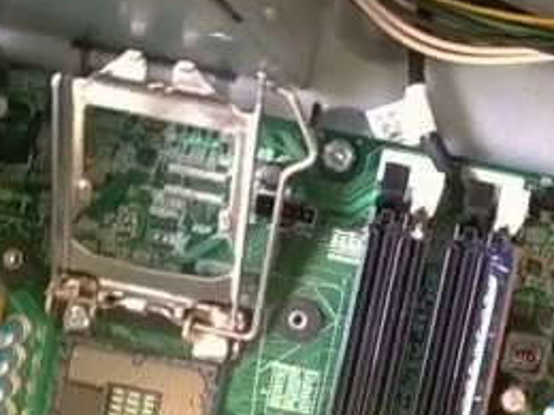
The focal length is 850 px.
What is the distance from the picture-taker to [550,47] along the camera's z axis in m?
0.207

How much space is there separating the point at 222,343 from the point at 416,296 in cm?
5.1

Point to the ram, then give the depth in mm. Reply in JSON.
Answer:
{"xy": [467, 330], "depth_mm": 206}

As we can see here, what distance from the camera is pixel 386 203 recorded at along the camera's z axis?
200mm

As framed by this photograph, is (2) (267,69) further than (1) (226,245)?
No

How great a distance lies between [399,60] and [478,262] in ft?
0.190

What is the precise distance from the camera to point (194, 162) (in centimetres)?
22.0

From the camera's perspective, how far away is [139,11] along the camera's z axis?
142 millimetres

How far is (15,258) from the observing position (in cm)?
22.7

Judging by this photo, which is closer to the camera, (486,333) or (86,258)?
(486,333)

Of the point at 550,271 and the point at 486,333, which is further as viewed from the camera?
the point at 550,271

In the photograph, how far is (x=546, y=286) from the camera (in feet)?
0.687

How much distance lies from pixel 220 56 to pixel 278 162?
46mm

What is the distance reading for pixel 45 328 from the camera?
0.745ft

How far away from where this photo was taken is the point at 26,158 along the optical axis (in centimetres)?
22.4

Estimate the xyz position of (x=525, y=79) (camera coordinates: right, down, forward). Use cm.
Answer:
(6.6, -3.4, 21.8)

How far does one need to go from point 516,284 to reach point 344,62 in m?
0.074

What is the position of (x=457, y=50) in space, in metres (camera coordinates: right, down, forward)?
(0.046, -0.040, 0.210)
